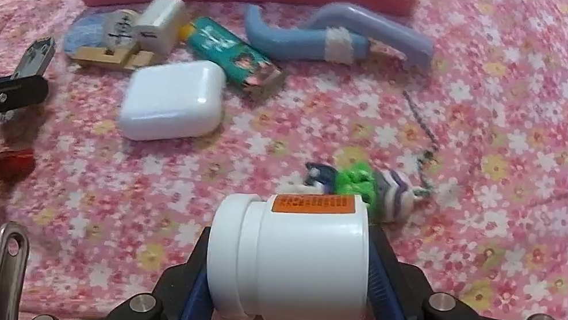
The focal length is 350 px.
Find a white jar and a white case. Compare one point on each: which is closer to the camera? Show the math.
White jar: pixel (288, 262), depth ≈ 8.7 cm
White case: pixel (173, 99), depth ≈ 16.2 cm
Depths: 8.7 < 16.2
Closer: white jar
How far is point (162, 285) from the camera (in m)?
0.081
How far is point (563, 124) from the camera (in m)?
0.137
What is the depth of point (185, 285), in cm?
8.1
